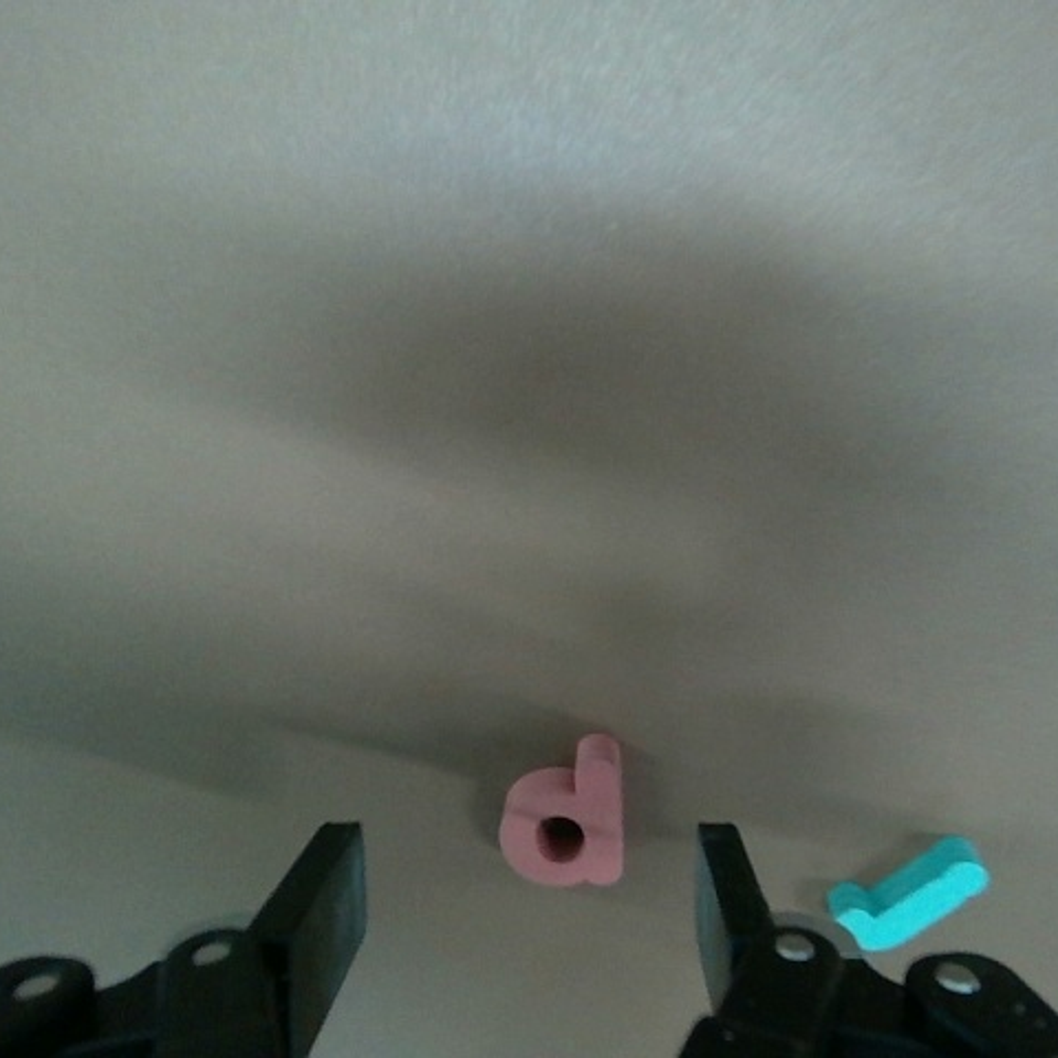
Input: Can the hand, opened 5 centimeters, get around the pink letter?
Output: Yes.
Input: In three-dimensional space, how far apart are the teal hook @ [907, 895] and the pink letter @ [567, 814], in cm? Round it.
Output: 7 centimeters.
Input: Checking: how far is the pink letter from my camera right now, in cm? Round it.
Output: 17 centimeters.
